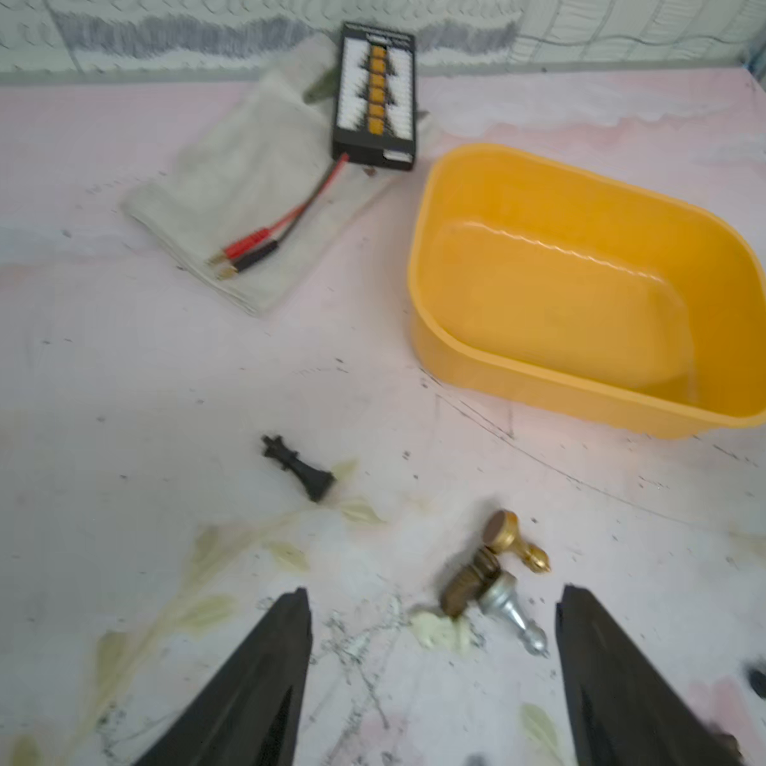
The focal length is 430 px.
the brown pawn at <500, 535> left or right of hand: right
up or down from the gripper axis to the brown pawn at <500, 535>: down
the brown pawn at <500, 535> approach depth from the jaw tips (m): 0.111
